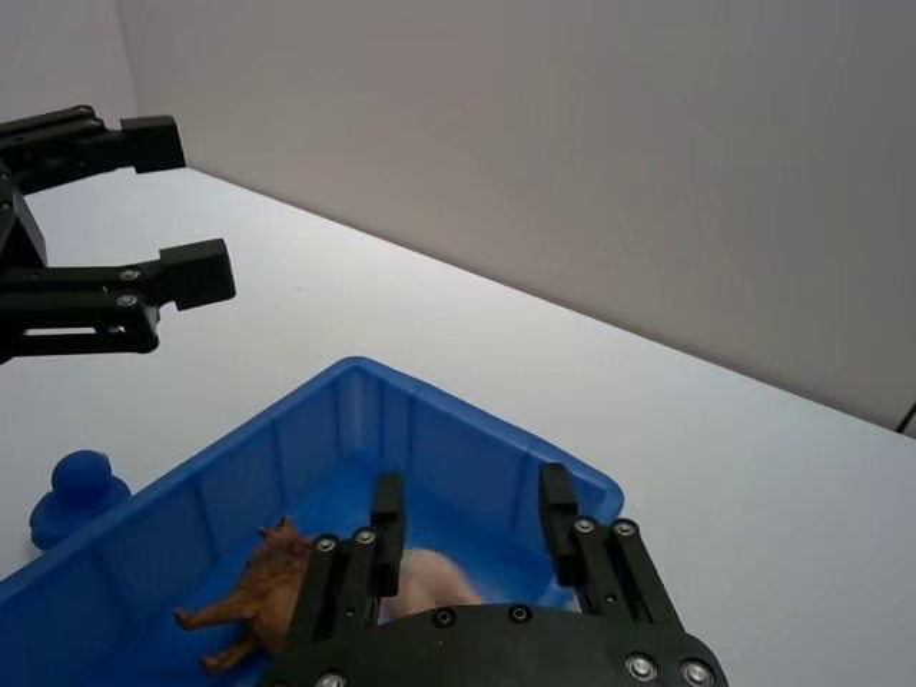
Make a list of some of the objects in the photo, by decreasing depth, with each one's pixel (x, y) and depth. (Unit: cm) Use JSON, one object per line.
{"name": "blue rubber duck", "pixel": [85, 487], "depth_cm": 29.3}
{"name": "brown lion figurine", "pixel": [266, 593], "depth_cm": 25.3}
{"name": "blue plastic bin", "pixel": [95, 610], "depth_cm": 24.1}

